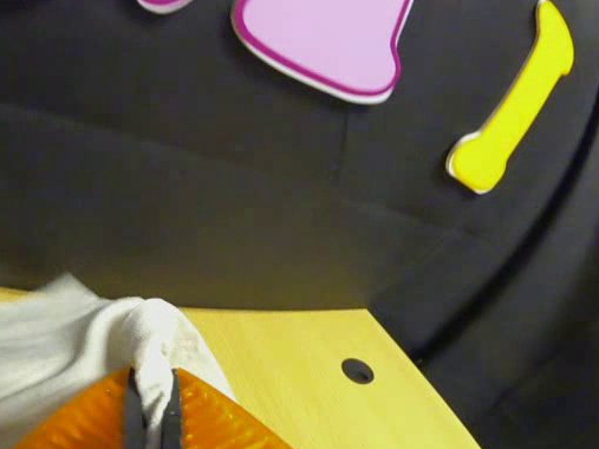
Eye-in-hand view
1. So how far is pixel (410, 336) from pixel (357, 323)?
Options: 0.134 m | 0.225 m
0.225 m
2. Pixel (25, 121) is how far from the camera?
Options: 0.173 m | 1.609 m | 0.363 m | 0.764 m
0.173 m
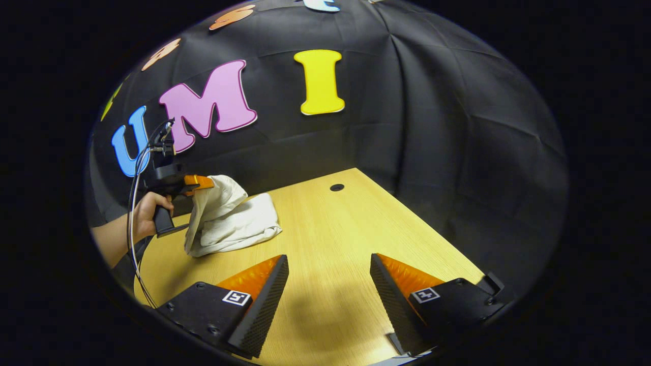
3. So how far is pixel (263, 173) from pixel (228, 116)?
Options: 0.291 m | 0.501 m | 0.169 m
0.291 m
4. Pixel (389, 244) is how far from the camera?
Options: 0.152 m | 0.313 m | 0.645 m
0.313 m
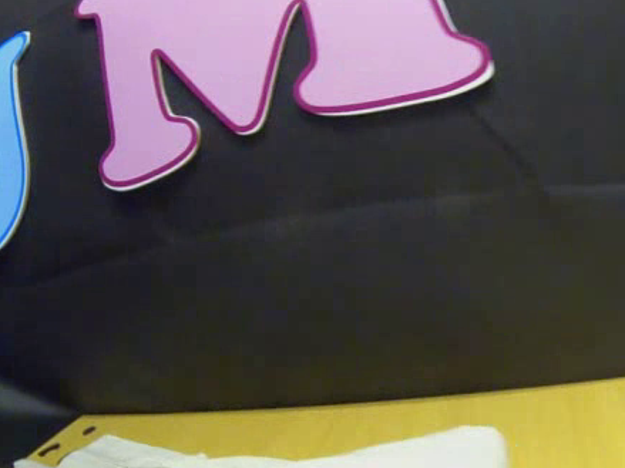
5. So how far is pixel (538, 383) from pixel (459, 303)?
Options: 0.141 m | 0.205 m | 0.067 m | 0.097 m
0.141 m
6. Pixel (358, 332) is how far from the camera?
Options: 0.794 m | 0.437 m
0.437 m
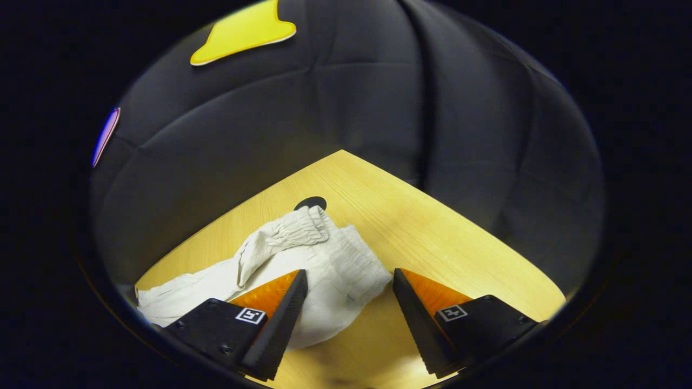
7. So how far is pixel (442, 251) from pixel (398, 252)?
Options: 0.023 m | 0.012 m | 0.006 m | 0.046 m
0.046 m
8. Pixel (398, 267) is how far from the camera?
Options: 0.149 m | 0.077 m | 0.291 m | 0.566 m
0.149 m
